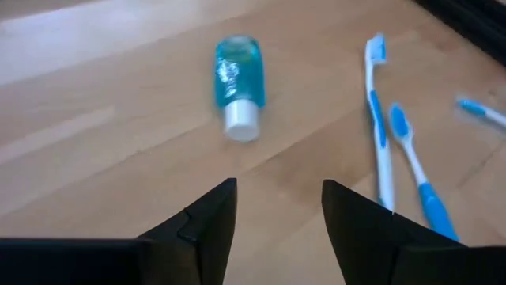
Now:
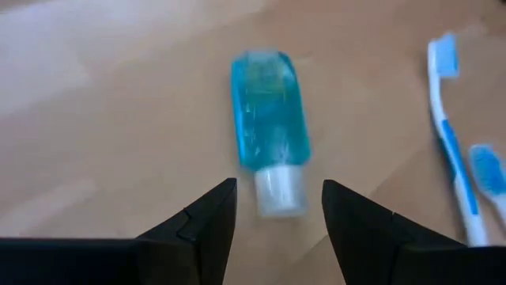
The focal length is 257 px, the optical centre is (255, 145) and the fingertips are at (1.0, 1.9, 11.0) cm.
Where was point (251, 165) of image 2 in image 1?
[222, 104]
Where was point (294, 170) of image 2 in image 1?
[251, 104]
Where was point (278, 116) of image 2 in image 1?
[244, 74]
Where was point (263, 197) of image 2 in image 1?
[228, 121]
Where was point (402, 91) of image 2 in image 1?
[343, 72]
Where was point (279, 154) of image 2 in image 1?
[241, 95]
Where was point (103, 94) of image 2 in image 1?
[125, 61]
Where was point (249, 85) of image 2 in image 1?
[227, 56]
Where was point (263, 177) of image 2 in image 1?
[229, 109]
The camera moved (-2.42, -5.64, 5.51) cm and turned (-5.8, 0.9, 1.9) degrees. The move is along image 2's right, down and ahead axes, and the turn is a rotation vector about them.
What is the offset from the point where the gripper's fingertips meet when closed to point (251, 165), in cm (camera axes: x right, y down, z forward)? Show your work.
In image 1: (222, 104)
Lens distortion: small
Without the rotation = (222, 104) rotated by (5.8, -0.9, -1.9) degrees = (215, 78)
Shift in y = 78 − 165 = -87 px
Pixels from centre = 78 − 145 = -67 px
Depth = (focal length × move down − pixels from centre × move ahead) / shift = (257 × (-5.64) − (-67) × 5.51) / (-87) = (-1449.48 − (-369.17)) / (-87) = -1080.31 / (-87) = 12.4 cm
Right of the camera = (x − centre x) × depth / focal length = (251 − 255) × 12.4 / 257 = -0.2 cm
Down from the camera = (y − centre y) × depth / focal length = (165 − 145) × 12.4 / 257 = 1.0 cm
Offset = (right, down, depth) − fingertips = (-0.2, 1.0, 12.4) − (1.0, 1.9, 11.0) = (-1.2, -0.9, 1.4) cm
If I closed now, would that point be between the fingertips? no
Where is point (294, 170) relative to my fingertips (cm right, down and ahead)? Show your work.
In image 1: (251, 104)
Lens distortion: small
Without the rotation = (251, 104) rotated by (5.8, -0.9, -1.9) degrees = (245, 77)
Shift in y = 77 − 170 = -93 px
Pixels from centre = 77 − 145 = -68 px
Depth = (focal length × move down − pixels from centre × move ahead) / shift = (257 × (-5.64) − (-68) × 5.51) / (-93) = (-1449.48 − (-374.68)) / (-93) = -1074.8 / (-93) = 11.6 cm
Right of the camera = (x − centre x) × depth / focal length = (294 − 255) × 11.6 / 257 = 1.8 cm
Down from the camera = (y − centre y) × depth / focal length = (170 − 145) × 11.6 / 257 = 1.1 cm
Offset = (right, down, depth) − fingertips = (1.8, 1.1, 11.6) − (1.0, 1.9, 11.0) = (0.8, -0.8, 0.6) cm
If I closed now, would that point be between the fingertips? maybe
